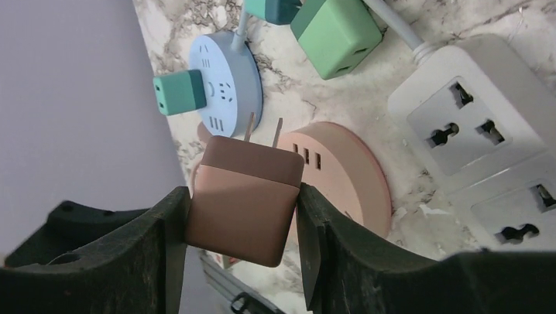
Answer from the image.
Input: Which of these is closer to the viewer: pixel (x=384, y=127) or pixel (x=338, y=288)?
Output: Of pixel (x=384, y=127) and pixel (x=338, y=288), the shallower in depth is pixel (x=338, y=288).
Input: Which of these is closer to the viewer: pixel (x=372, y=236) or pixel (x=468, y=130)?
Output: Of pixel (x=372, y=236) and pixel (x=468, y=130), the shallower in depth is pixel (x=372, y=236).
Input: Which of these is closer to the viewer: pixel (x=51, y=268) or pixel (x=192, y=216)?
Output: Of pixel (x=51, y=268) and pixel (x=192, y=216), the shallower in depth is pixel (x=51, y=268).
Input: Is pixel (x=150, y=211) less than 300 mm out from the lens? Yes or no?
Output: Yes
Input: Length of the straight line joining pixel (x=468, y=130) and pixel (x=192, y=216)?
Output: The distance separating pixel (x=468, y=130) and pixel (x=192, y=216) is roughly 120 mm.
